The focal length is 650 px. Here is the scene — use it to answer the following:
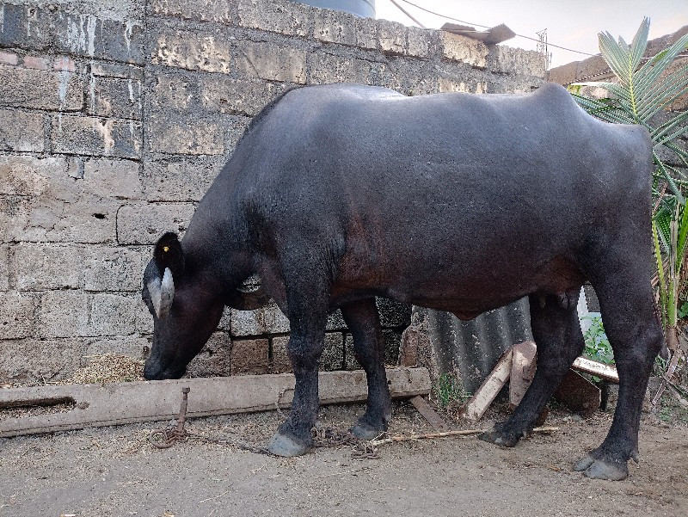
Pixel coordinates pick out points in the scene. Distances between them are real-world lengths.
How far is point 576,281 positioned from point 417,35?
2623 mm

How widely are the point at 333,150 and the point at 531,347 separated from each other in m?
2.04

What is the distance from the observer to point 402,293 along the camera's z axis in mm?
3580

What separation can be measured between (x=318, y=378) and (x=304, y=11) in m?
2.78

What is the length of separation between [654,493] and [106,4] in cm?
442

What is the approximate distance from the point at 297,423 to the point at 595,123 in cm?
226

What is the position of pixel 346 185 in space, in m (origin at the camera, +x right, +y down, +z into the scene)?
(0.01, -0.38, 3.40)

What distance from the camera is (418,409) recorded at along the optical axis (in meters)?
4.23

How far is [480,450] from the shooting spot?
362 cm

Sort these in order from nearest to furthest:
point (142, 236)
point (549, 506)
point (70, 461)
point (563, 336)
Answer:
point (549, 506) < point (70, 461) < point (563, 336) < point (142, 236)

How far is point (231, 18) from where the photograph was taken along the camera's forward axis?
4746 mm

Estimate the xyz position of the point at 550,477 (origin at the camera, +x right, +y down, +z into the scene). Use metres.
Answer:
(1.00, 1.06, 3.14)

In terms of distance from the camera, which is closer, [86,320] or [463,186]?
[463,186]

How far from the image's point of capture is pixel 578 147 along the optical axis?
3361 millimetres

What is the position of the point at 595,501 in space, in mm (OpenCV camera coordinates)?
(1081, 1046, 2805)

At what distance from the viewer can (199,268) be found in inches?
155

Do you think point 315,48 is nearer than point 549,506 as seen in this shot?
No

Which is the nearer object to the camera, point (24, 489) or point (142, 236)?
point (24, 489)

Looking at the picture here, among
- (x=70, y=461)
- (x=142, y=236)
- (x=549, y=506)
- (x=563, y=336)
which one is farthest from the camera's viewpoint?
(x=142, y=236)

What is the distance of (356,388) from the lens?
426cm

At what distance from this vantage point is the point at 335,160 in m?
3.42

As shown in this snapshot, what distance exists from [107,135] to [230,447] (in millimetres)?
2359

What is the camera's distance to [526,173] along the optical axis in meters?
3.32
